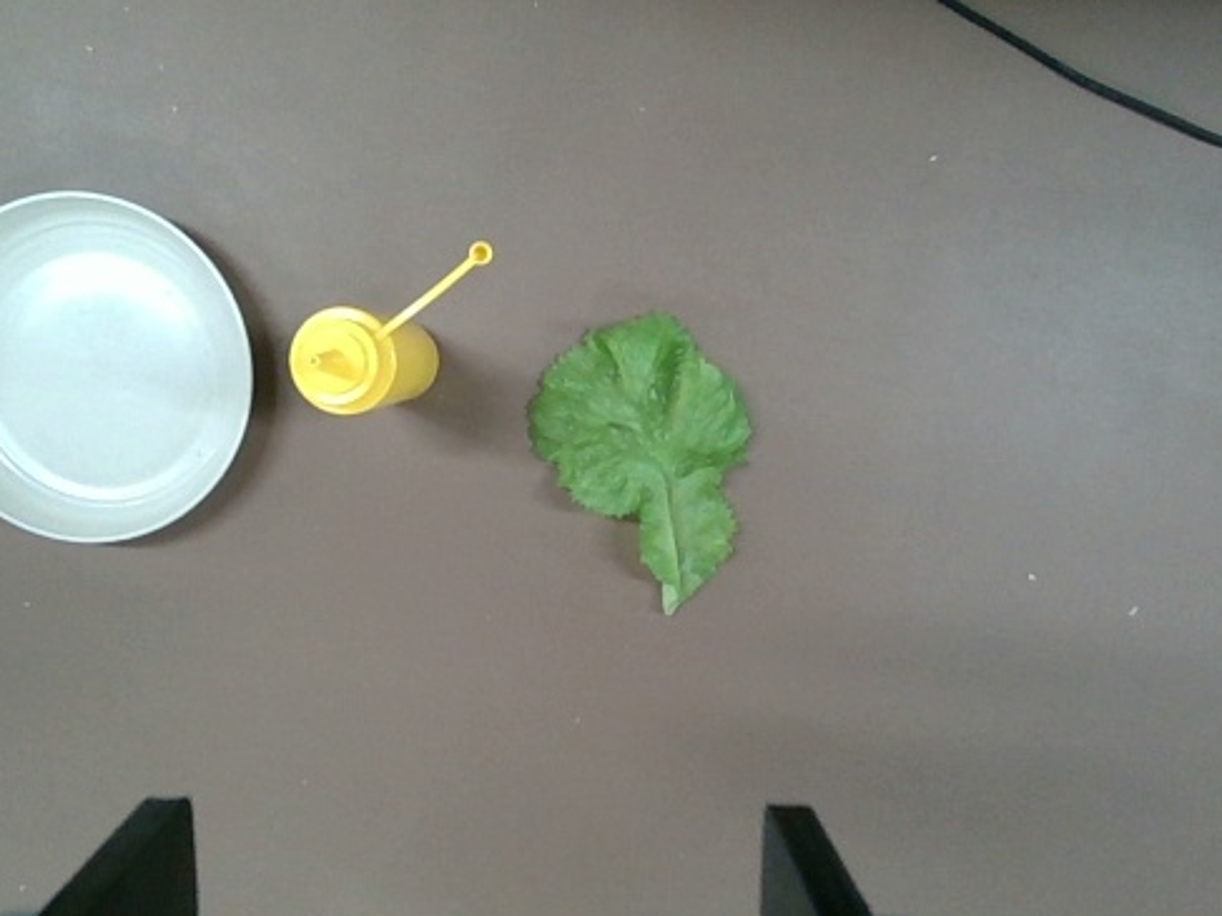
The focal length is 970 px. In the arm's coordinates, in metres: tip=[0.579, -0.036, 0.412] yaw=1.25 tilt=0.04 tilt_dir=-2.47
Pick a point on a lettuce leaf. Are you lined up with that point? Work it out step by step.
Lettuce leaf: at (641, 425)
Going straight down, the gripper lands at: (548, 508)
Gap right in the picture ~ 0.052 m
Gap up in the picture ~ 0.049 m
Picture right, in the arm's axes = (cos(yaw), sin(yaw)) = (cos(1.25), sin(1.25)) = (0.315, 0.949)
Picture up, in the arm's axes = (-sin(yaw), cos(yaw)) = (-0.949, 0.315)
Move = gap right * picture right + gap up * picture up = 0.052 * (0.315, 0.949) + 0.049 * (-0.949, 0.315) = (-0.030, 0.065) m
New position = tip + move = (0.579, -0.036) + (-0.030, 0.065) = (0.549, 0.029) m
Length of the move = sqrt((-0.030)**2 + 0.065**2) = 0.072 m
Lined up (within 0.02 m)? 0.072 >= 0.02, so no
